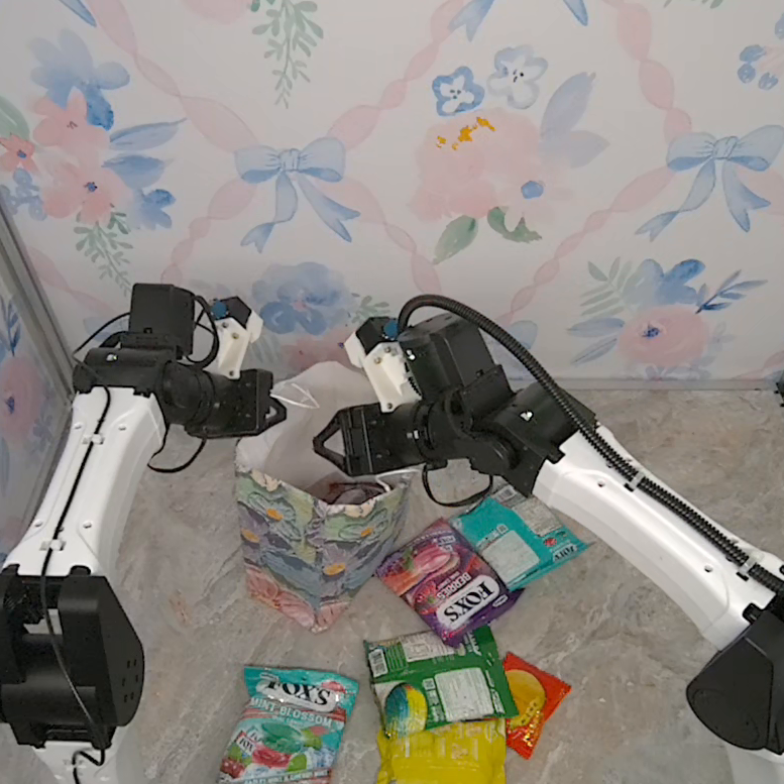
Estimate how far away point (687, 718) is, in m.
0.89
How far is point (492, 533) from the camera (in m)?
1.02
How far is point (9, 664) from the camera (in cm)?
49.5
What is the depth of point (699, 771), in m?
0.85
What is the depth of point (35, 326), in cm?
113.0
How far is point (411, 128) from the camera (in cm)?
95.2
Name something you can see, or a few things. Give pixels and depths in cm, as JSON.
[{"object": "teal red Fox's candy bag", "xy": [277, 759], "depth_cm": 82.8}, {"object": "yellow lemon candy bag", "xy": [448, 780], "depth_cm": 82.3}, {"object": "green lime candy bag", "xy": [425, 680], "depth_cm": 88.1}, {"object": "teal mint candy bag", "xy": [519, 543], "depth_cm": 100.8}, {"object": "pink berry candy bag", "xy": [436, 575], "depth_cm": 97.9}]
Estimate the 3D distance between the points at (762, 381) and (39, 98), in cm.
114.7
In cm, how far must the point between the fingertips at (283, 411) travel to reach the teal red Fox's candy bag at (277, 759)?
38.9
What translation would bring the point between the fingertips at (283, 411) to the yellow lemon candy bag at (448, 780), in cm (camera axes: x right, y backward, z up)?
18.9, 5.7, -40.7
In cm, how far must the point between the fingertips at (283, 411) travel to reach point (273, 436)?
3.4
